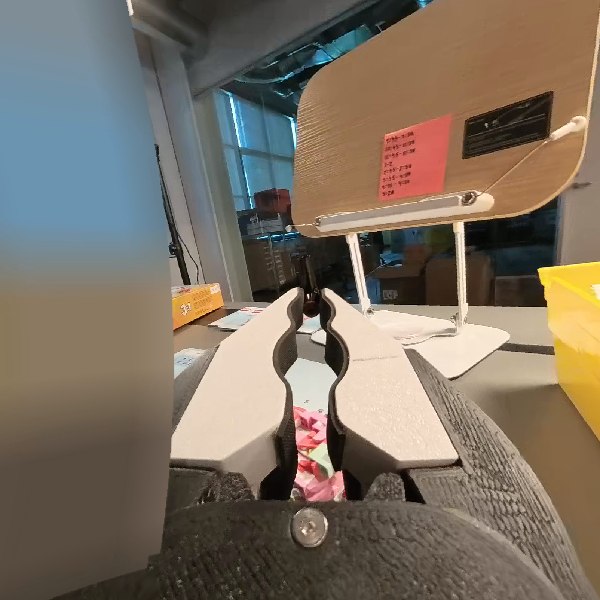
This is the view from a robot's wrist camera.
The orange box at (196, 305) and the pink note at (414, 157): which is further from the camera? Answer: orange box
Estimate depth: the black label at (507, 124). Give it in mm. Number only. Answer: 281
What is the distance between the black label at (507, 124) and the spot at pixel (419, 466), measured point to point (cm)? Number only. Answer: 34.0
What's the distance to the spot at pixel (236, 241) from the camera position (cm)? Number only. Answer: 393.4
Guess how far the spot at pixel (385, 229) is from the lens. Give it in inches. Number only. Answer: 14.3
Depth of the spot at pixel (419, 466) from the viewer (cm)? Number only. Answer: 6.0
